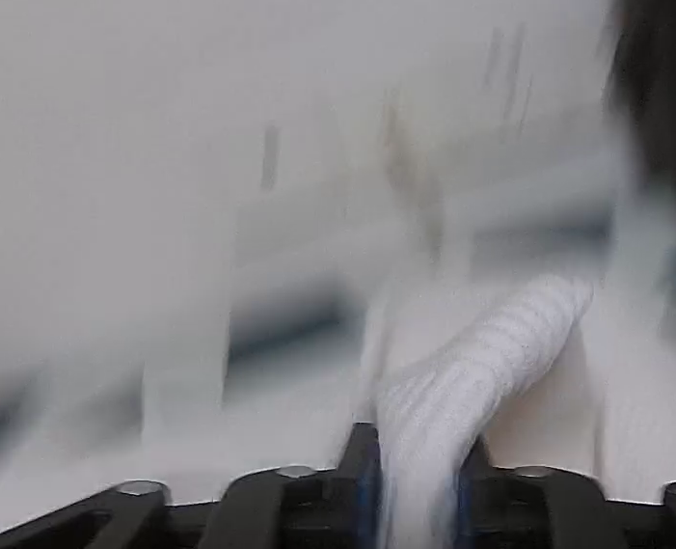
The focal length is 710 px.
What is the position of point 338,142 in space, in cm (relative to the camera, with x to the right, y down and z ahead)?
(0.0, -9.0, 49.2)

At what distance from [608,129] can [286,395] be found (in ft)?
0.976

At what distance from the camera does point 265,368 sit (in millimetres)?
483

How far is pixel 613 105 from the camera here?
491 mm

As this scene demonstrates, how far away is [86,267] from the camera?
526mm

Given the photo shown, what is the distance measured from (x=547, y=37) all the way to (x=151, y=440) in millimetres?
377

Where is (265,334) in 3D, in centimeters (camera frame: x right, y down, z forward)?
(-5.2, 4.2, 51.5)

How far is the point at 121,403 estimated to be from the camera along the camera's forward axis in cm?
49.7

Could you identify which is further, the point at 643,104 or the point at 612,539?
the point at 643,104

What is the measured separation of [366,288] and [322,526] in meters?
0.437

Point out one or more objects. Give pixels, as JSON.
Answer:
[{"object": "garment", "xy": [494, 348]}]

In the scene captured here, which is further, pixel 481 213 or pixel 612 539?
pixel 481 213

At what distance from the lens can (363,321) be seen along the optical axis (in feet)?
1.621

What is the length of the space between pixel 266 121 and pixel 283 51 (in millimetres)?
49

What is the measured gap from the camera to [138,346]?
0.552m

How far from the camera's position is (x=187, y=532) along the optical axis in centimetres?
8.8

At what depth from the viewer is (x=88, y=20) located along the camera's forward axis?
0.440 metres
